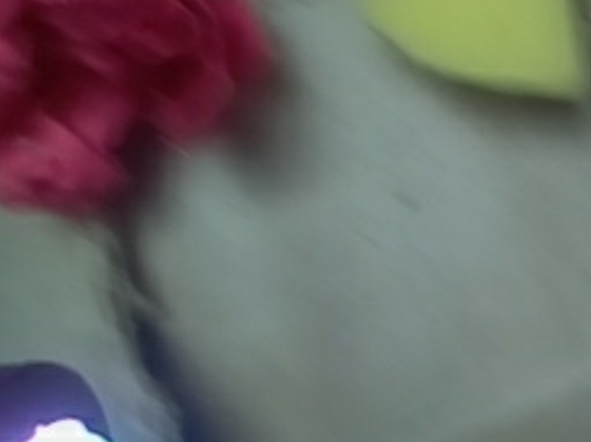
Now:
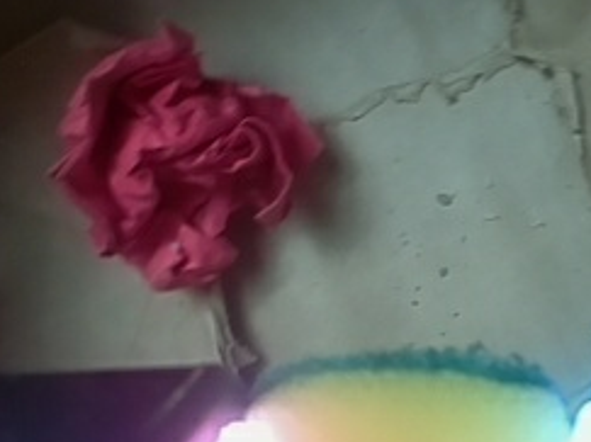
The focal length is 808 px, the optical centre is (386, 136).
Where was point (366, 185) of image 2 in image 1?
[315, 88]
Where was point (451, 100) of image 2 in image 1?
out of view
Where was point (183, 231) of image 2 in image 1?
[67, 125]
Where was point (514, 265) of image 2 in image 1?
[503, 199]
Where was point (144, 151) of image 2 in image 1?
out of view
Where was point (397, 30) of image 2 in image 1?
out of view
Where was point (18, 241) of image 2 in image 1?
out of view
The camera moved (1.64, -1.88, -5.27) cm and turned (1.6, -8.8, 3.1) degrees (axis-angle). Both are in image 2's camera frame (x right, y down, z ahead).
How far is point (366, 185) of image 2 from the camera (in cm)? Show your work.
In image 1: (315, 88)
Lens distortion: small
Corrected for the turn = (315, 88) rotated by (-1.6, 8.8, -3.1) degrees = (437, 111)
Shift in y = 111 - 185 = -74 px
Pixels from centre = 111 - 136 = -25 px
Depth = (focal length * move down - pixels from centre * move ahead) / shift = (808 * (-1.88) - (-25) * (-5.27)) / (-74) = (-1519.04 - 131.75) / (-74) = -1650.79 / (-74) = 22.3 cm
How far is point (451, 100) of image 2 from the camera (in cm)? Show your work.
In image 1: out of view, so can't triangulate
Estimated depth ≈ 22.1 cm
